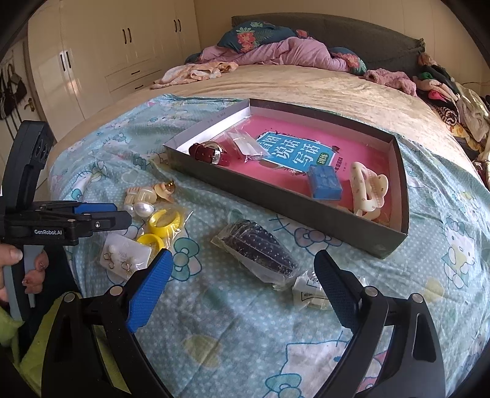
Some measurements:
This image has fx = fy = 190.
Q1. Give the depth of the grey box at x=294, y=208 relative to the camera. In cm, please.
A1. 16.7 centimeters.

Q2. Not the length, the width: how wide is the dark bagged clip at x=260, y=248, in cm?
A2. 3.3 centimeters.

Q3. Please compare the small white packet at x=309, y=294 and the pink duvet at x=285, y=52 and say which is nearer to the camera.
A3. The small white packet.

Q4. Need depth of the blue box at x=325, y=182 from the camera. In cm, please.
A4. 17.7 centimeters.

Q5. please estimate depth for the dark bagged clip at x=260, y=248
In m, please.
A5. 0.138 meters.

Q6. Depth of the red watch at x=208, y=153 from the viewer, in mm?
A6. 186 millimeters.

